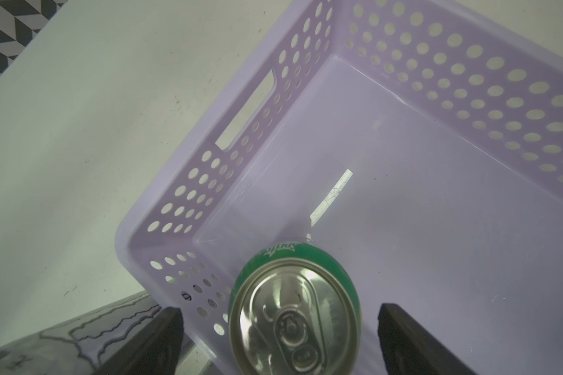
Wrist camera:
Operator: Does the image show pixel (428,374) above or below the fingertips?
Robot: Below.
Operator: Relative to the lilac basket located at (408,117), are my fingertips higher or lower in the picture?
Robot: Lower.
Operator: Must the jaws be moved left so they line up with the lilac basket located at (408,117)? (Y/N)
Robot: N.
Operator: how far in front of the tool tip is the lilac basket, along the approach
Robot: About 0.150 metres.
